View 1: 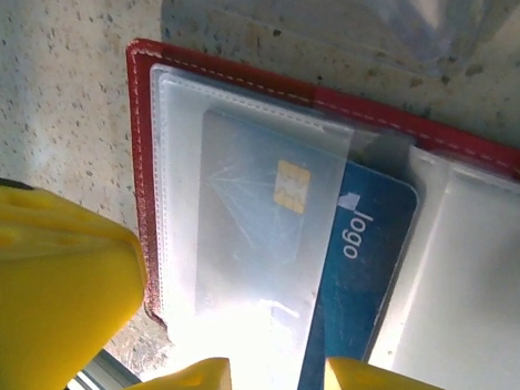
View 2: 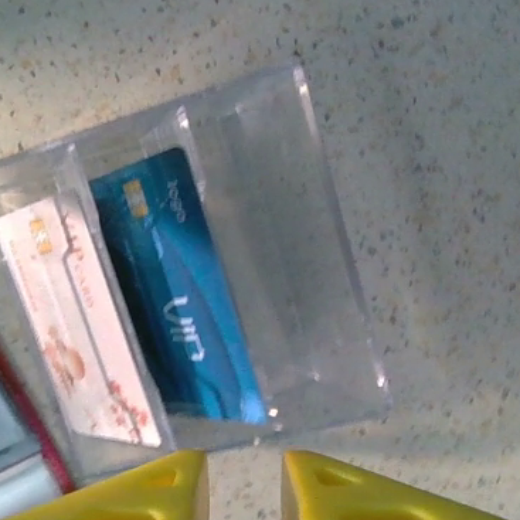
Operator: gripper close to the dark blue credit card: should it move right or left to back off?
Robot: right
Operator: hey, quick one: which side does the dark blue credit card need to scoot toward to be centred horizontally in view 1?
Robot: left
